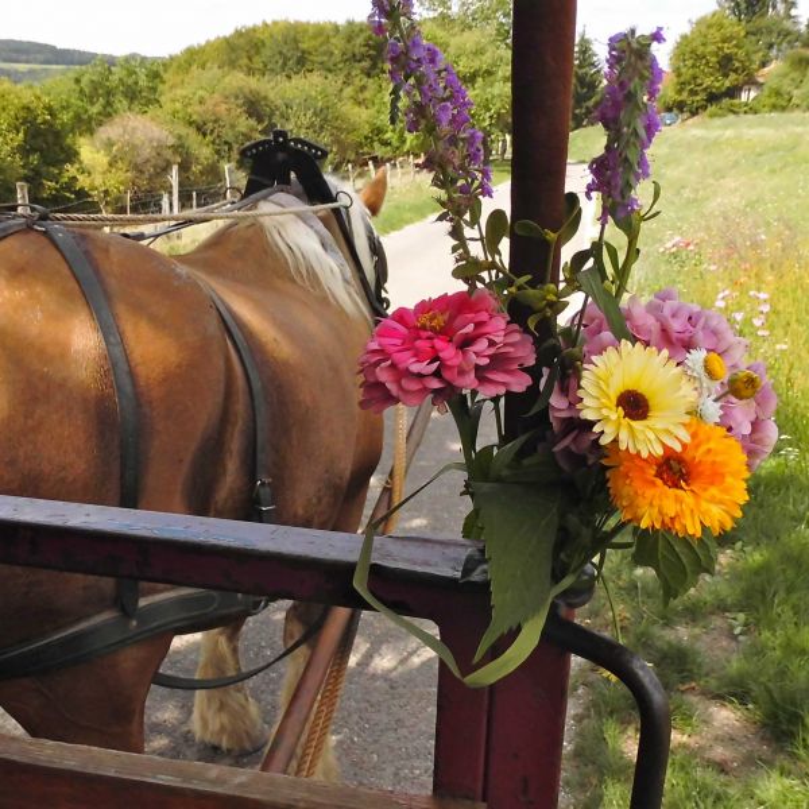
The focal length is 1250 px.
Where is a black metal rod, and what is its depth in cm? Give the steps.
Pixel: (642, 696)
Endpoints: (554, 611), (662, 800)
Apparent size = sqrt((662 - 554)^2 + (800 - 611)^2) = 218 px
Real size: about 16.6 cm
Distance = focal length * real size / apparent size = 1250 * 16.6 / 218 = 95.2 cm
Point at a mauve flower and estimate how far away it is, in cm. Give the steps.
Pixel: (677, 340)
Endpoints: (558, 383), (766, 378)
Apparent size = sqrt((766 - 558)^2 + (383 - 378)^2) = 208 px
Real size: about 16.0 cm
Distance = focal length * real size / apparent size = 1250 * 16.0 / 208 = 96.2 cm
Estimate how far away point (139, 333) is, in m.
1.38
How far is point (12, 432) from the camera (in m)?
1.28
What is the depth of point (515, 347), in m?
0.95
